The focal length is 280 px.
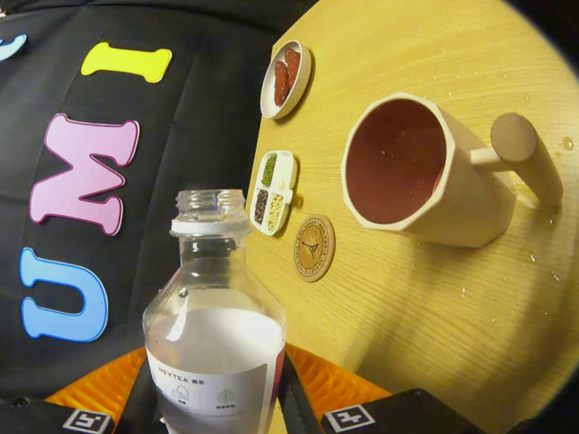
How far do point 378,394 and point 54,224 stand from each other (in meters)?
0.831

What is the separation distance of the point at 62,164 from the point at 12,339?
0.695m

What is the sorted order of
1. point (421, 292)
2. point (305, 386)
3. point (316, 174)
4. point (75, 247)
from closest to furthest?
point (305, 386)
point (421, 292)
point (316, 174)
point (75, 247)

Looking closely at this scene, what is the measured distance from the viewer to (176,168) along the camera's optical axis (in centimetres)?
71.0

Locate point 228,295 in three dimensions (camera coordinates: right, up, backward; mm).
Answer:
(-23, -34, -101)

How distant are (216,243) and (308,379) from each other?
3.04 inches

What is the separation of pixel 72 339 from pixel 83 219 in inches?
16.95

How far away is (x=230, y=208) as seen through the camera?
10.7cm

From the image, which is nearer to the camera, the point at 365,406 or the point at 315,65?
the point at 365,406

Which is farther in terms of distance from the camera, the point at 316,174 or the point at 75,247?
the point at 75,247

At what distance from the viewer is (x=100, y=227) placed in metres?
0.621

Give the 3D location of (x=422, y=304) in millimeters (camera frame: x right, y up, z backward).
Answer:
(120, -82, -213)

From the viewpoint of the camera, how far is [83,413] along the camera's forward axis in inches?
1.87

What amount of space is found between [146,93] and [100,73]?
19.5 centimetres

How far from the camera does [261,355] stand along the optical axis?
0.310ft

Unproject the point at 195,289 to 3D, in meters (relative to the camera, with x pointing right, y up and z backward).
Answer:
(-0.035, -0.032, -0.099)

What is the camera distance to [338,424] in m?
0.063

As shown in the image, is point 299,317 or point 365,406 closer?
point 365,406

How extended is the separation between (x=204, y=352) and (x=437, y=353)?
0.194 meters

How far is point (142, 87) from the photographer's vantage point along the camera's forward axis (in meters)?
0.680

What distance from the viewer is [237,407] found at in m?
0.088

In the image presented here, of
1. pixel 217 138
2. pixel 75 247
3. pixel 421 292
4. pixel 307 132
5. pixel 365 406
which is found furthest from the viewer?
pixel 217 138

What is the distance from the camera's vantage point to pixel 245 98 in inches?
31.87
